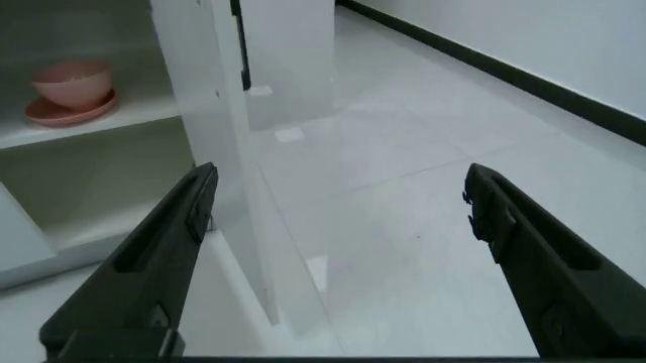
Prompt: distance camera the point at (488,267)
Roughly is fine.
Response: approximately 87 cm

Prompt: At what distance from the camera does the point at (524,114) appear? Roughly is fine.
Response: approximately 146 cm

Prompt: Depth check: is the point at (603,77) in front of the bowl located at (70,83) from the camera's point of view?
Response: no

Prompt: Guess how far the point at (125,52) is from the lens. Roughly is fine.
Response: approximately 98 cm

